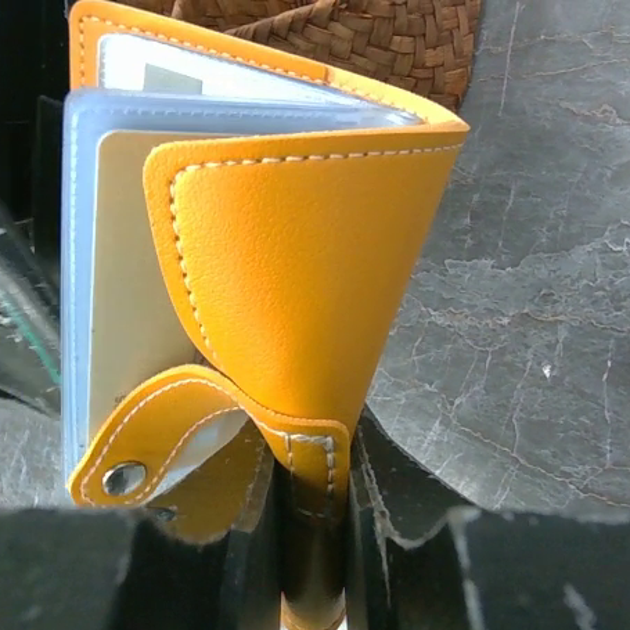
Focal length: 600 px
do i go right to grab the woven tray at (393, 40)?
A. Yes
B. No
A
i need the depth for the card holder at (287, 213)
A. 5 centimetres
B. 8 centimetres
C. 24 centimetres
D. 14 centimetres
B
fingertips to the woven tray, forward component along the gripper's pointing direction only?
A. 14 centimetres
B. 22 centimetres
A
